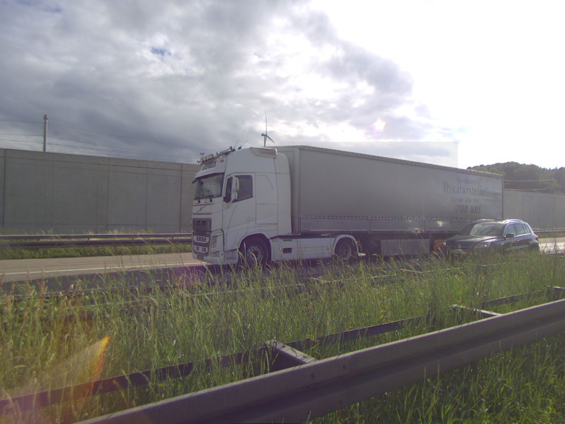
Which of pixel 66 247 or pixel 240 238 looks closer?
pixel 240 238

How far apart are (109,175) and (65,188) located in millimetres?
2604

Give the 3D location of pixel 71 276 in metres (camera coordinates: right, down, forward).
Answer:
(-5.38, 1.59, 8.64)

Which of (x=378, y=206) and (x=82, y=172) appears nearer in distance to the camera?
(x=378, y=206)

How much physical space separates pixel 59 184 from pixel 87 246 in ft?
22.3

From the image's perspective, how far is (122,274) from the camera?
9.23 metres

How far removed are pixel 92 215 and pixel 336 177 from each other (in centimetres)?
1632

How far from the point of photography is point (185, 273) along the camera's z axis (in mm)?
9645

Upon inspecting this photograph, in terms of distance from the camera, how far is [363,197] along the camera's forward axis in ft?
44.3

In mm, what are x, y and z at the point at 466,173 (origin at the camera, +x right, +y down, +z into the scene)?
(8972, -1799, 17376)

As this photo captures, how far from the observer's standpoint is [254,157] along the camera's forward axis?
12021 mm

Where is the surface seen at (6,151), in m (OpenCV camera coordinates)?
(-15.47, -3.24, 18.92)

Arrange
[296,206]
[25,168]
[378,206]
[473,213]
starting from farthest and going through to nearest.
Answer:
1. [25,168]
2. [473,213]
3. [378,206]
4. [296,206]

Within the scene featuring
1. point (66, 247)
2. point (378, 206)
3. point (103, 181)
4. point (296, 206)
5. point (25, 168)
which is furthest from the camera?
point (103, 181)

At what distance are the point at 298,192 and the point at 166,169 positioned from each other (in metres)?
14.8

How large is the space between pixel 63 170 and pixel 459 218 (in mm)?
22115

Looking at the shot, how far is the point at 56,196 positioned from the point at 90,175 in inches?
88.2

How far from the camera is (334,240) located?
12.7 m

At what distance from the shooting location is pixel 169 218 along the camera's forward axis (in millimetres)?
23907

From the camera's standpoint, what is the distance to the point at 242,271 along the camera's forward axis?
33.7 ft

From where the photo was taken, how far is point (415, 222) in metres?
15.3

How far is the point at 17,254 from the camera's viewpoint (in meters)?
14.2

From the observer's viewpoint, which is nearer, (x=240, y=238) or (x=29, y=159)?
(x=240, y=238)
